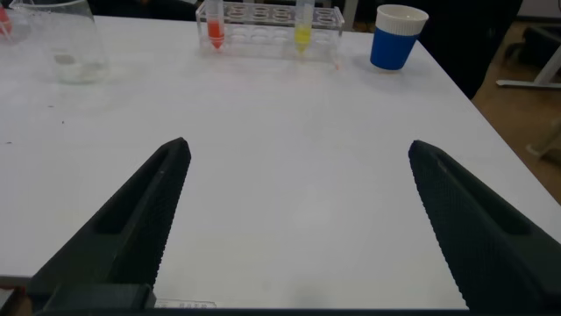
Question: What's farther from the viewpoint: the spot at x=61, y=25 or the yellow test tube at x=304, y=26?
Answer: The yellow test tube at x=304, y=26 lies farther out.

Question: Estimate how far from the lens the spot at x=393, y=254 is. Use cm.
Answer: The depth is 24.7 centimeters.

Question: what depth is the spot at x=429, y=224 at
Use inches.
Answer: 10.7 inches from the camera.

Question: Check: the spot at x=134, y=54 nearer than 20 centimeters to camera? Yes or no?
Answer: No.

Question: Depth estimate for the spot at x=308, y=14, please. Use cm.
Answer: Looks like 45.0 centimeters.

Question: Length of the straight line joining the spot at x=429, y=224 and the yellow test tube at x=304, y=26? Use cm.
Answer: Close to 35.1 centimeters.

